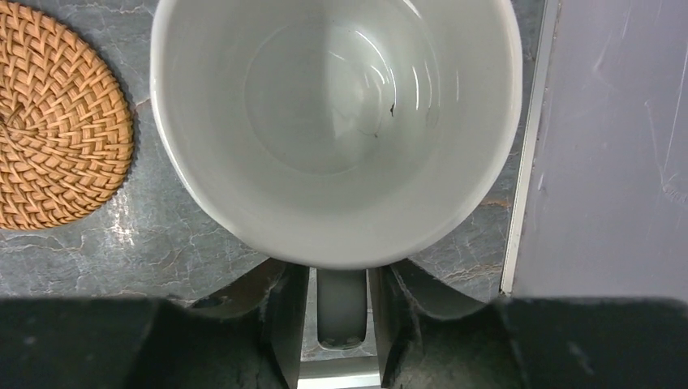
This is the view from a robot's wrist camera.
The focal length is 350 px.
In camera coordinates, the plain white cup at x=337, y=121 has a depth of 130 millimeters.
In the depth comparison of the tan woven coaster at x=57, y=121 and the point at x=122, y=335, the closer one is the point at x=122, y=335.
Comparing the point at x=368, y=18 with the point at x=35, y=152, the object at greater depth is the point at x=35, y=152.
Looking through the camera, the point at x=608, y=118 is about 197 millimeters away.
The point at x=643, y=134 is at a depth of 201 millimeters.
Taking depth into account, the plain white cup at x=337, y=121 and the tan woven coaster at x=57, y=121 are 128 millimeters apart.
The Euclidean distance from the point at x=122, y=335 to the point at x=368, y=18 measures 117 millimeters.
